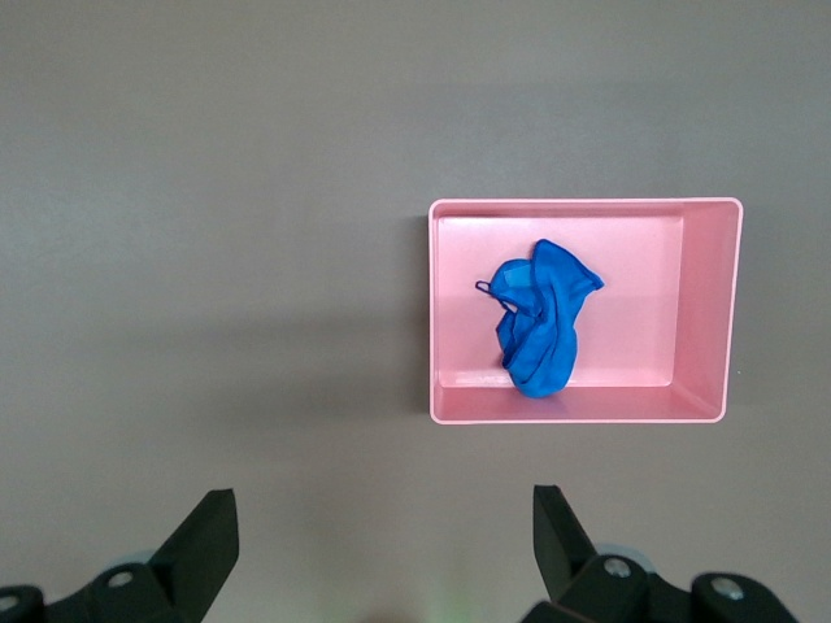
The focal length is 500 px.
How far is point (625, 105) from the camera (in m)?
0.580
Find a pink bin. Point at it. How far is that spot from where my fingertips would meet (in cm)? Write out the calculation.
Where the fingertips would meet: at (385, 496), depth: about 16.4 cm
Pink bin: at (653, 331), depth: about 62.5 cm
Forward = object depth - fingertip depth = 62.5 - 16.4 = 46.1 cm
Right of the fingertips: about 30.4 cm
Down from the fingertips: about -3.7 cm
Total distance = sqrt(forward^2 + right^2 + down^2) = sqrt(46.1^2 + 30.4^2 + (-3.7)^2) = 55.3 cm
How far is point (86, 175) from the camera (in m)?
0.612
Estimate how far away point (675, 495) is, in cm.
66.0
